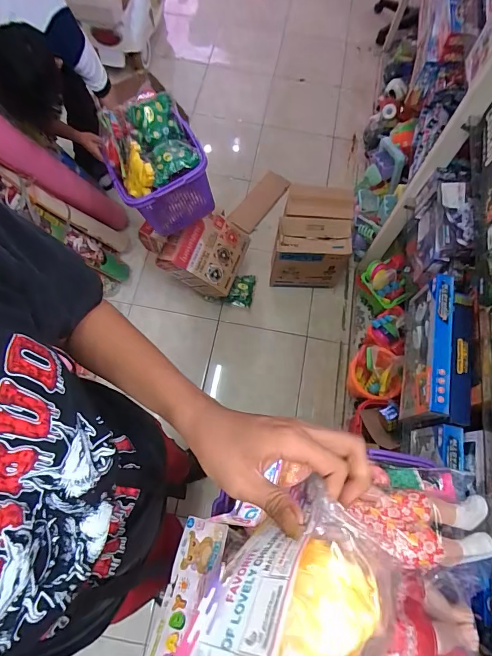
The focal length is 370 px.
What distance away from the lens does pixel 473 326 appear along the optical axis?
88.0 cm

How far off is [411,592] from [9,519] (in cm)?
53.9

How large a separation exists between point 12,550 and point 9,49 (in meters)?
1.310

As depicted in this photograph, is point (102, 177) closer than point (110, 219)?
No

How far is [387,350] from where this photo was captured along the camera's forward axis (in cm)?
132.1

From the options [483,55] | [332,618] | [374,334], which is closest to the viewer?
[332,618]

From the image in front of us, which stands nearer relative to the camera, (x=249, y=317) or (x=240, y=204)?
(x=249, y=317)

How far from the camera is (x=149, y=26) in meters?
2.086

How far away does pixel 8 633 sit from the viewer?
0.308m

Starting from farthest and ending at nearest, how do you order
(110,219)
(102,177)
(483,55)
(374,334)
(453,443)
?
(102,177)
(110,219)
(374,334)
(483,55)
(453,443)

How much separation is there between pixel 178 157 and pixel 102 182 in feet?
2.805

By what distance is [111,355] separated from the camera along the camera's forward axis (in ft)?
1.317

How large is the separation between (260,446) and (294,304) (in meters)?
1.376

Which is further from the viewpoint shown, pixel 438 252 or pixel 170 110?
pixel 170 110

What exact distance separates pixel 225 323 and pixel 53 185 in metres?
0.819

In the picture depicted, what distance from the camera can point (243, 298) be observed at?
162.6cm

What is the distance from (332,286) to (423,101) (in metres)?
0.744

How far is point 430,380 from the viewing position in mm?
858

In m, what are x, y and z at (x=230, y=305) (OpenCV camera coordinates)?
(-0.068, -0.098, 1.632)

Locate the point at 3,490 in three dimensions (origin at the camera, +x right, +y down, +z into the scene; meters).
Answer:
(-0.185, 0.124, 0.284)

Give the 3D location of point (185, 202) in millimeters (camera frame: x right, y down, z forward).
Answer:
(-196, -409, 1212)

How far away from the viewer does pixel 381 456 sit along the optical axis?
25.51 inches

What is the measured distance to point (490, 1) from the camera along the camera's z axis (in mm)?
1025
